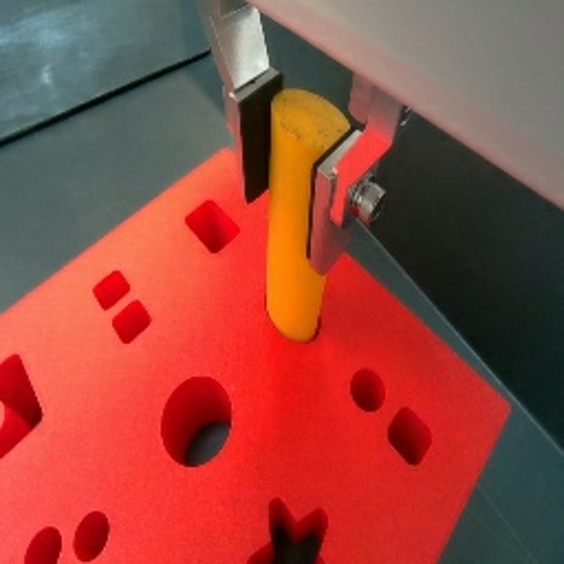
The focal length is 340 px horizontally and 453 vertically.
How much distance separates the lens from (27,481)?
16.1 centimetres

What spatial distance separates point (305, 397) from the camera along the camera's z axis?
6.96 inches

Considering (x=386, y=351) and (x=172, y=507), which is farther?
(x=386, y=351)

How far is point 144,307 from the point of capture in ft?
0.677

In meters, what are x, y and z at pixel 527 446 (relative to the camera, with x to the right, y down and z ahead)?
(0.155, 0.076, 0.210)

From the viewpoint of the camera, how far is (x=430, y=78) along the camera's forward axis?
0.214 feet

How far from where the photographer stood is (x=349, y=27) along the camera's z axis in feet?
0.241

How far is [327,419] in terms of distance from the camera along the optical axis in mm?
171

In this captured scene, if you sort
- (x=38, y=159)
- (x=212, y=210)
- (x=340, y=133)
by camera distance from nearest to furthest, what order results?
1. (x=340, y=133)
2. (x=212, y=210)
3. (x=38, y=159)

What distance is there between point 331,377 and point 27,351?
0.171 meters

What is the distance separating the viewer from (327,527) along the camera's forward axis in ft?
0.491

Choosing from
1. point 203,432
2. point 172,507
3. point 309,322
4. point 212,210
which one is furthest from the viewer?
point 212,210

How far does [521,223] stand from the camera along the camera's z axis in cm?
20.1

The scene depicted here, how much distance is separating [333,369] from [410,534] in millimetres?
65

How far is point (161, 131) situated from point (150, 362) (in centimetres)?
24.8

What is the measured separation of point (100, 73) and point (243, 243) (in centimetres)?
30.2

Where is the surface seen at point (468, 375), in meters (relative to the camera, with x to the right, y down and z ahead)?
(0.101, 0.037, 0.180)

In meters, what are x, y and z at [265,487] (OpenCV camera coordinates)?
(-0.005, 0.071, 0.157)

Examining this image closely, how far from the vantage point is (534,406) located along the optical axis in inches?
8.51

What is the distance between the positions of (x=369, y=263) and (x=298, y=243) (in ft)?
0.476

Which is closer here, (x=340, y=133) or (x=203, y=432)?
(x=340, y=133)

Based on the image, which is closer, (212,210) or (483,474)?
(483,474)

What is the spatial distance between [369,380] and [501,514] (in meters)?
0.098
